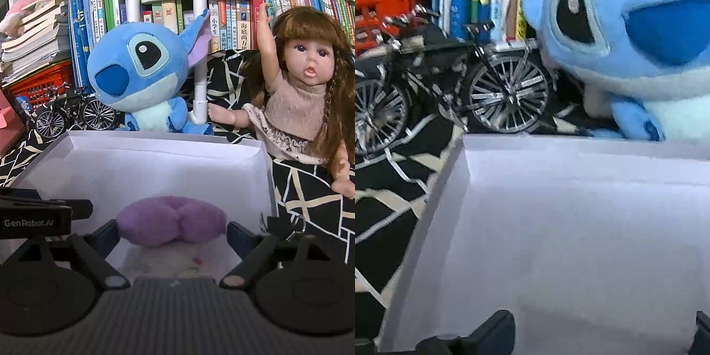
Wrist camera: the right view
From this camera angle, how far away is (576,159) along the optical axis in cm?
24.2

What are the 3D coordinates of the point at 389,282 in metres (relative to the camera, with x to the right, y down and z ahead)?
(-0.078, 0.053, 0.195)

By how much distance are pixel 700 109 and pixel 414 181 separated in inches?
7.57

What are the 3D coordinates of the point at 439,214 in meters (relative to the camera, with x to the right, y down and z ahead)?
(-0.049, 0.018, 0.203)

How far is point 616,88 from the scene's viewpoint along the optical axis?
22.7cm

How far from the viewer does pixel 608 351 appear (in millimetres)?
160

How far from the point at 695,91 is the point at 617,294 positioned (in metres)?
0.126

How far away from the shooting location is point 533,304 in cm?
18.2

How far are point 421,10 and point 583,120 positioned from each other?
156 millimetres

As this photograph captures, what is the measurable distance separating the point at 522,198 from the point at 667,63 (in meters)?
0.114

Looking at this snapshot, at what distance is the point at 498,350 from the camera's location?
0.118 meters

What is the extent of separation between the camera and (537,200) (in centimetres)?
23.7

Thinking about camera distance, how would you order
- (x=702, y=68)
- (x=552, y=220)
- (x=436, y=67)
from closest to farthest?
(x=702, y=68) → (x=552, y=220) → (x=436, y=67)

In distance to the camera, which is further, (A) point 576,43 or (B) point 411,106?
(B) point 411,106

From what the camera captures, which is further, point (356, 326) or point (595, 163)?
point (595, 163)

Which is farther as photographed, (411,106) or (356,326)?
(411,106)

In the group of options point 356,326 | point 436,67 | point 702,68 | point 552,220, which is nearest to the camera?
point 356,326

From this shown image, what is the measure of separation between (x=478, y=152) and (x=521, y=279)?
89mm

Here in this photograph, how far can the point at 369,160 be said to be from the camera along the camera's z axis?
0.931 ft

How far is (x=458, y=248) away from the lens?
0.210 metres

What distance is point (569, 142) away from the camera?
0.238 metres

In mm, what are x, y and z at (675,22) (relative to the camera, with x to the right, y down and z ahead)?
(67, -78, 174)

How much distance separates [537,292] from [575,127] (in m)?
0.162
